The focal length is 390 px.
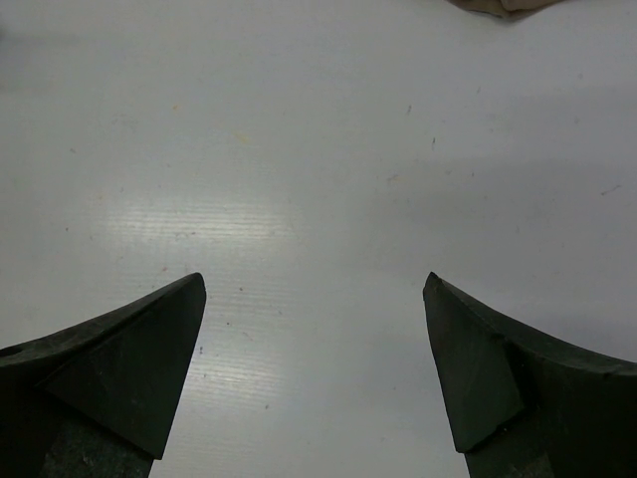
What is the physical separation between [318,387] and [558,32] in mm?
369

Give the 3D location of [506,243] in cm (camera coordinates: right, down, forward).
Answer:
(15.0, 0.5, 32.5)

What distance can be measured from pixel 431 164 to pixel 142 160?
26.1cm

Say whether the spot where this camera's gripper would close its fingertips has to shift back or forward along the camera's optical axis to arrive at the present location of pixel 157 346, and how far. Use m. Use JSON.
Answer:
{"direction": "back", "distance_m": 0.040}

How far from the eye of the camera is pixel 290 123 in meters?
0.351

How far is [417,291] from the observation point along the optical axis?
32.8 cm

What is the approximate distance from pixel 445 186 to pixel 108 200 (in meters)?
0.304

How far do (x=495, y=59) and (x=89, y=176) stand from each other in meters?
0.384

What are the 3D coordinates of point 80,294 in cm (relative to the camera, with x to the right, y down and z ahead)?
(-22.6, 5.2, 35.5)

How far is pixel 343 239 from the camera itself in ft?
1.107

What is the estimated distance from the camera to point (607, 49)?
13.05 inches

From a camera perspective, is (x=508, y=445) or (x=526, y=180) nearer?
(x=508, y=445)

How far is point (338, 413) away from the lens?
32.5 centimetres

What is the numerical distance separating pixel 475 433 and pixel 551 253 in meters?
0.271

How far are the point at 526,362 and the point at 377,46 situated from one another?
0.338m

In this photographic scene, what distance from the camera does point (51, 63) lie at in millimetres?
378

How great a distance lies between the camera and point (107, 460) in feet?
0.284

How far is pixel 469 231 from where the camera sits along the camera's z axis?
0.329 m

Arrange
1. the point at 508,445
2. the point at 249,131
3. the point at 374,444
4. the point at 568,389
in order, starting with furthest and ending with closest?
the point at 249,131, the point at 374,444, the point at 508,445, the point at 568,389

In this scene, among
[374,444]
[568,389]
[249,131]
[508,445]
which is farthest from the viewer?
[249,131]

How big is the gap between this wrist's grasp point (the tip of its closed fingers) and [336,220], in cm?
19.4

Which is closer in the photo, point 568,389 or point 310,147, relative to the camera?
point 568,389

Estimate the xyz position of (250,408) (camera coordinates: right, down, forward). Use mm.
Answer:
(-65, 146, 332)

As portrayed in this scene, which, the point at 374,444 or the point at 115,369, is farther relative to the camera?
the point at 374,444

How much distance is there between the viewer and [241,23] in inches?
14.31

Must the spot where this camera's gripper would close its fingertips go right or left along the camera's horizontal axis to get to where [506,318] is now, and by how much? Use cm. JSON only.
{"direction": "right", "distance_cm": 5.2}

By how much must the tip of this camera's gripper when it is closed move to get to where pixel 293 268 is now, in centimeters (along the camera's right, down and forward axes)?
(-2.4, 0.9, 19.0)
